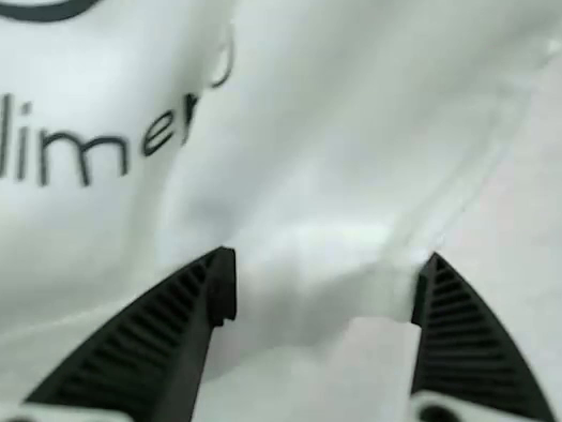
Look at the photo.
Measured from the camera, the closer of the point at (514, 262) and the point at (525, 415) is the point at (525, 415).
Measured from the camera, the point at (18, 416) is 7.9 cm away.
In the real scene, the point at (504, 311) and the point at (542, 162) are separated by 5.2 cm, point to point.
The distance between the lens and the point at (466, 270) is 15.7 cm.
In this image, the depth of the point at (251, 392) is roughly 17.5 cm.
